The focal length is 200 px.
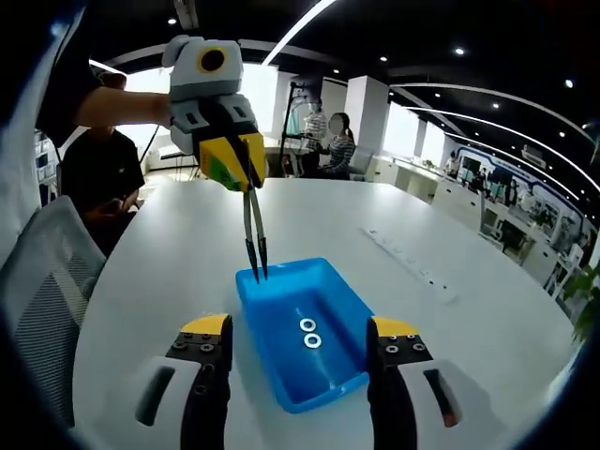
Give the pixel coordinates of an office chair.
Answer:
(47, 272)

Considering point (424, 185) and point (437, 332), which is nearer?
point (437, 332)

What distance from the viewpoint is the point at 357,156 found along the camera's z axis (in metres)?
2.264

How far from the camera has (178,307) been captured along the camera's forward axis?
210 millimetres

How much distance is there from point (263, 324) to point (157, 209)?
1.463 feet

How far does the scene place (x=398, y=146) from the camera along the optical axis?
444.6 cm

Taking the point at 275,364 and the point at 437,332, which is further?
the point at 437,332

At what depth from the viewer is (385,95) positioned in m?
3.389

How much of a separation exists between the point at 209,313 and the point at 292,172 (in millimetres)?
2352

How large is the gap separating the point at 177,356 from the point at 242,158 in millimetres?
130

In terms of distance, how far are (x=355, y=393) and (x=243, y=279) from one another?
0.585 ft

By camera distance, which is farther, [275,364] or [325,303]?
[325,303]

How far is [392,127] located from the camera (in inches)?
164.50

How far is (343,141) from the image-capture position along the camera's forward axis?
6.326ft

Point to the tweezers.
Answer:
[259,226]

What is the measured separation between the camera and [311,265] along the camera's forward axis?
26.2cm

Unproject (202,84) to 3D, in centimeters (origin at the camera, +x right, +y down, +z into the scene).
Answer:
(-9.4, -13.9, 13.5)

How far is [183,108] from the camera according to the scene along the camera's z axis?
136 millimetres

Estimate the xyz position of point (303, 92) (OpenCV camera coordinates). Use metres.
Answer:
(0.018, -1.344, 1.606)
